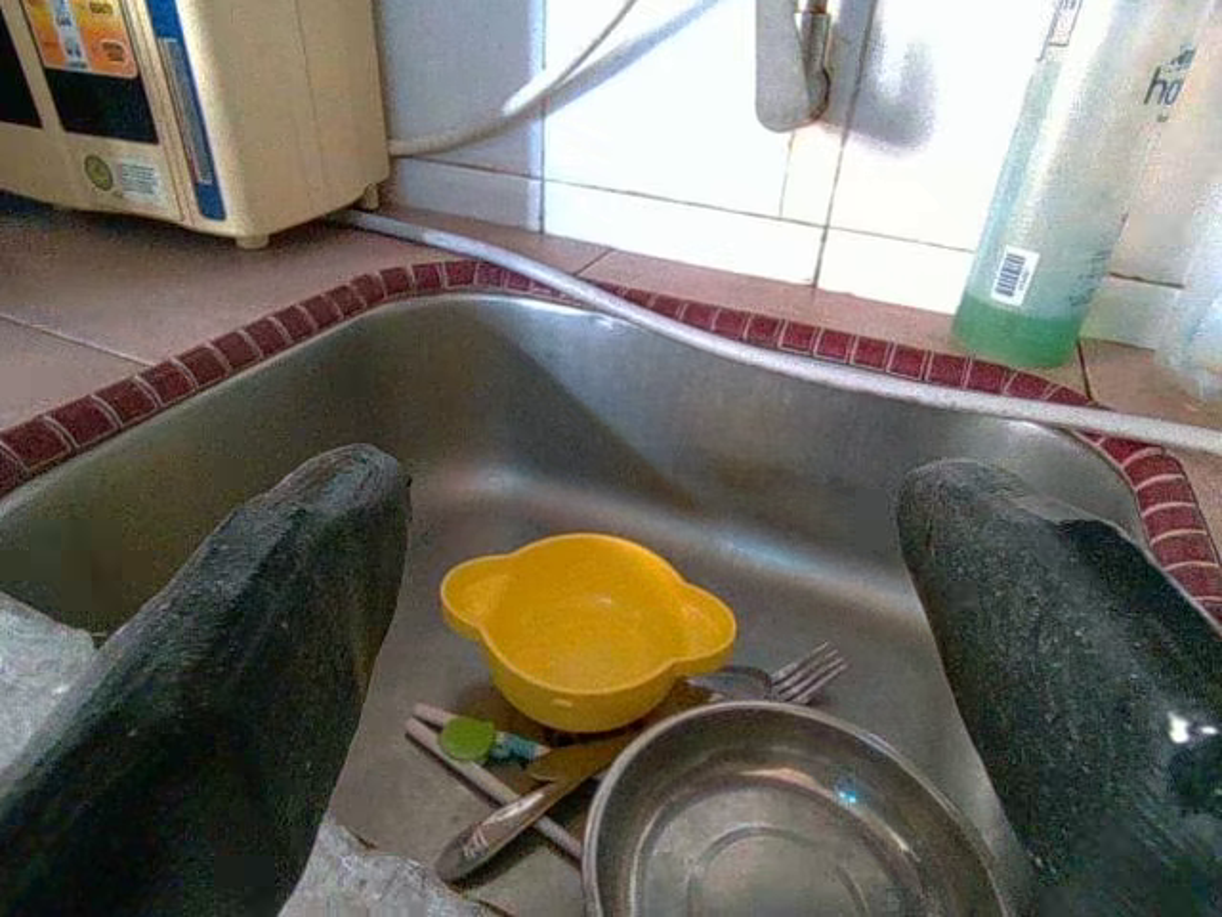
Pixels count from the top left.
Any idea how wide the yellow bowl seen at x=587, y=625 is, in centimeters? 11 cm.
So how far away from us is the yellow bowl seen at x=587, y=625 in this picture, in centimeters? 40 cm.
